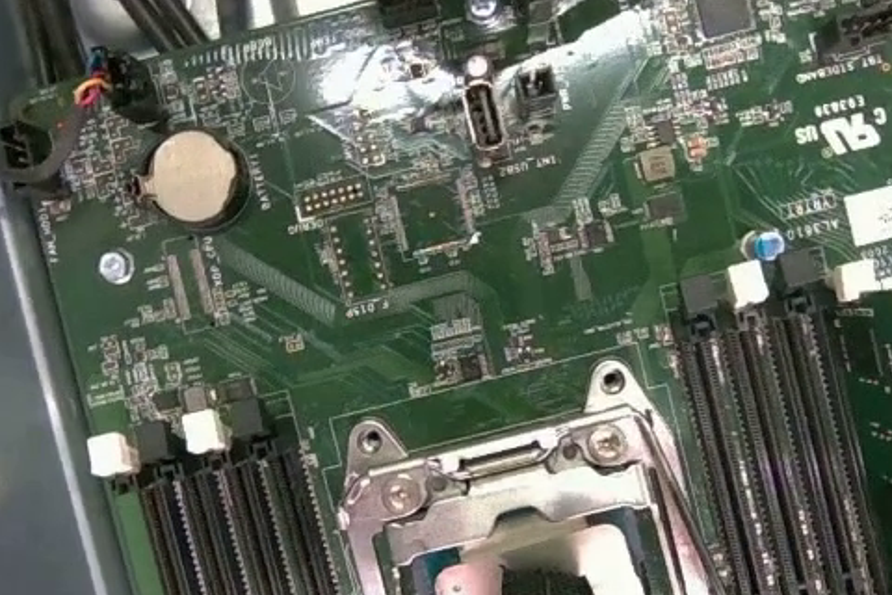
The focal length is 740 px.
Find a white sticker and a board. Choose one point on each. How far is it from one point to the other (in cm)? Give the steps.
White sticker: pixel (876, 211), depth ≈ 16.4 cm
Board: pixel (417, 279), depth ≈ 16.7 cm
Difference in the image plane ≈ 10.4 cm
Depth difference = 16.7 - 16.4 = 0.3 cm
Straight-line distance = √(difference in the image plane² + depth difference²) = √(10.4² + 0.3²) = 10.4 cm
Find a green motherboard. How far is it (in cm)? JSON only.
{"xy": [484, 205], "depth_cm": 16.6}
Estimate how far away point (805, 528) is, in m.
0.164
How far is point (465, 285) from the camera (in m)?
0.166
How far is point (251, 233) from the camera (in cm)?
16.7
